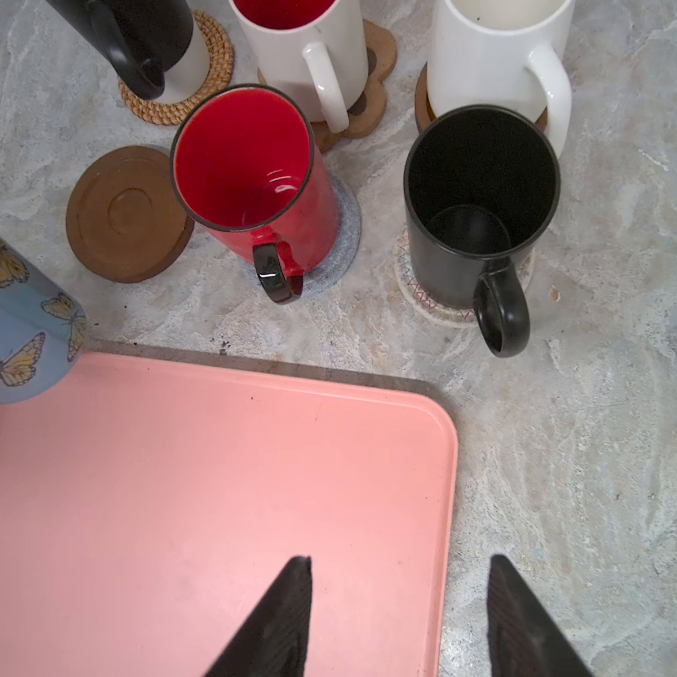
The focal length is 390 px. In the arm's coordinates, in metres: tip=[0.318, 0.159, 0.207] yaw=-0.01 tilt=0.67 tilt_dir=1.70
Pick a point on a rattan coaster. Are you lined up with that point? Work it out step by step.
Rattan coaster: at (166, 114)
Going straight down, the gripper lands at: (416, 486)
Error right in the picture ≈ -0.214 m
Error up in the picture ≈ 0.296 m
Picture right, in the arm's axes = (cos(yaw), sin(yaw)) = (cos(-0.01), sin(-0.01)) = (1.000, -0.010)
Picture up, in the arm's axes = (-sin(yaw), cos(yaw)) = (0.010, 1.000)
Move = error right × picture right + error up × picture up = -0.214 × (1.000, -0.010) + 0.296 × (0.010, 1.000) = (-0.211, 0.298) m
Target = tip + move = (0.318, 0.159) + (-0.211, 0.298) = (0.107, 0.457) m
Distance to move = √((-0.211)² + 0.298²) = 0.365 m
Lined up (within 0.02 m)? 0.365 ≥ 0.02, so no
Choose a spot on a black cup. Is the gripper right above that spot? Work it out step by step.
Black cup: at (480, 179)
Going straight down, the gripper lands at: (416, 486)
Error right in the picture ≈ 0.049 m
Error up in the picture ≈ 0.193 m
Picture right, in the arm's axes = (cos(yaw), sin(yaw)) = (cos(-0.01), sin(-0.01)) = (1.000, -0.010)
Picture up, in the arm's axes = (-sin(yaw), cos(yaw)) = (0.010, 1.000)
Move = error right × picture right + error up × picture up = 0.049 × (1.000, -0.010) + 0.193 × (0.010, 1.000) = (0.051, 0.193) m
Target = tip + move = (0.318, 0.159) + (0.051, 0.193) = (0.369, 0.352) m
Distance to move = √(0.051² + 0.193²) = 0.200 m
Lined up (within 0.02 m)? 0.200 ≥ 0.02, so no
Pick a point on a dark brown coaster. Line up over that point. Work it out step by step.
Dark brown coaster: at (128, 224)
Going straight down, the gripper lands at: (416, 486)
Error right in the picture ≈ -0.238 m
Error up in the picture ≈ 0.200 m
Picture right, in the arm's axes = (cos(yaw), sin(yaw)) = (cos(-0.01), sin(-0.01)) = (1.000, -0.010)
Picture up, in the arm's axes = (-sin(yaw), cos(yaw)) = (0.010, 1.000)
Move = error right × picture right + error up × picture up = -0.238 × (1.000, -0.010) + 0.200 × (0.010, 1.000) = (-0.236, 0.202) m
Target = tip + move = (0.318, 0.159) + (-0.236, 0.202) = (0.082, 0.361) m
Distance to move = √((-0.236)² + 0.202²) = 0.311 m
Lined up already (within 0.02 m)? 0.311 ≥ 0.02, so no
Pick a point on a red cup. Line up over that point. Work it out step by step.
Red cup: at (250, 179)
Going straight down, the gripper lands at: (416, 486)
Error right in the picture ≈ -0.121 m
Error up in the picture ≈ 0.214 m
Picture right, in the arm's axes = (cos(yaw), sin(yaw)) = (cos(-0.01), sin(-0.01)) = (1.000, -0.010)
Picture up, in the arm's axes = (-sin(yaw), cos(yaw)) = (0.010, 1.000)
Move = error right × picture right + error up × picture up = -0.121 × (1.000, -0.010) + 0.214 × (0.010, 1.000) = (-0.119, 0.215) m
Target = tip + move = (0.318, 0.159) + (-0.119, 0.215) = (0.199, 0.374) m
Distance to move = √((-0.119)² + 0.215²) = 0.246 m
Lined up already (within 0.02 m)? 0.246 ≥ 0.02, so no
